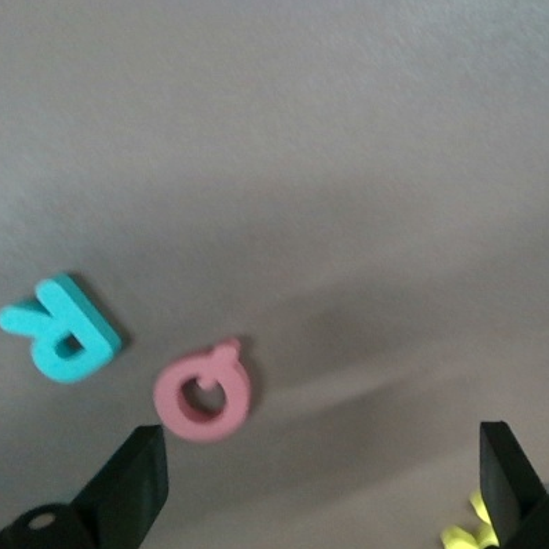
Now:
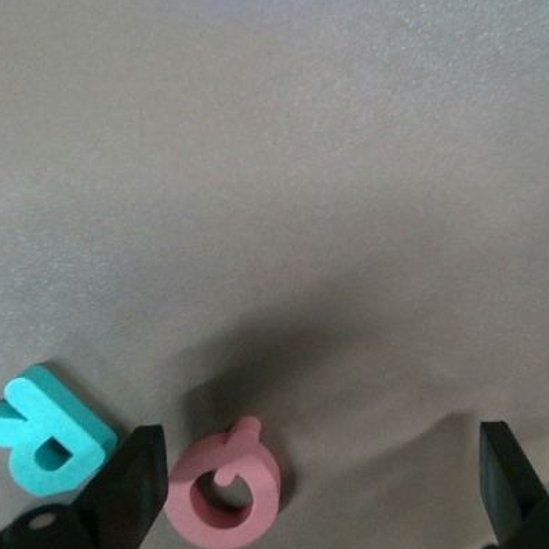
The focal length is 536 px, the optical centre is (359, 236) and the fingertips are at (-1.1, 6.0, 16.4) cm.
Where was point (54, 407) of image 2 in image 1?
[75, 308]
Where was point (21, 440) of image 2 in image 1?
[45, 332]
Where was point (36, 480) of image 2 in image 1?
[53, 366]
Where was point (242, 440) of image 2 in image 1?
[223, 357]
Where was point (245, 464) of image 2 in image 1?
[224, 375]
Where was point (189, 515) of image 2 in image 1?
[174, 409]
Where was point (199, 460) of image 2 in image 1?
[186, 367]
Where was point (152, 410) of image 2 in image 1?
[153, 321]
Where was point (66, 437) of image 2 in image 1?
[82, 335]
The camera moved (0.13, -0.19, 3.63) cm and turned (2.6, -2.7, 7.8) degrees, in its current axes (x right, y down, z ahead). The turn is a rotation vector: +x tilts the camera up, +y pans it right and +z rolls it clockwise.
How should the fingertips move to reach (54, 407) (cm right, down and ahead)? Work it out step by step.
In image 1: (75, 308)
Lens distortion: small
Without the rotation = (75, 308) rotated by (-2.6, 2.7, -7.8) degrees = (118, 367)
Disparity in x = 118 - 54 = 64 px
Pixels from centre = 118 - 359 = -241 px
Depth = (focal length * move right - pixels from centre * move ahead) / disparity = (536 * 0.13 - (-241) * 3.63) / 64 = (69.68 - (-874.83)) / 64 = 944.51 / 64 = 14.8 cm
Right of the camera = (x - centre x) * depth / focal length = (54 - 359) * 14.8 / 536 = -8.4 cm
Down from the camera = (y - centre y) * depth / focal length = (407 - 236) * 14.8 / 536 = 4.7 cm
From the fingertips = (right, down, depth) - fingertips = (-8.4, 4.7, 14.8) - (-1.1, 6.0, 16.4) = (-7.3, -1.3, -1.6) cm
Would the fingertips close on that exact spot? no
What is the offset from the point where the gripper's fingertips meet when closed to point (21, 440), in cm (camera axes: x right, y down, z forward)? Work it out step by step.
In image 1: (45, 332)
Lens distortion: small
Without the rotation = (45, 332) rotated by (-2.6, 2.7, -7.8) degrees = (92, 394)
Disparity in x = 92 - 21 = 71 px
Pixels from centre = 92 - 359 = -267 px
Depth = (focal length * move right - pixels from centre * move ahead) / disparity = (536 * 0.13 - (-267) * 3.63) / 71 = (69.68 - (-969.21)) / 71 = 1038.89 / 71 = 14.6 cm
Right of the camera = (x - centre x) * depth / focal length = (21 - 359) * 14.6 / 536 = -9.2 cm
Down from the camera = (y - centre y) * depth / focal length = (440 - 236) * 14.6 / 536 = 5.6 cm
From the fingertips = (right, down, depth) - fingertips = (-9.2, 5.6, 14.6) - (-1.1, 6.0, 16.4) = (-8.1, -0.4, -1.8) cm
Would the fingertips close on that exact spot? no
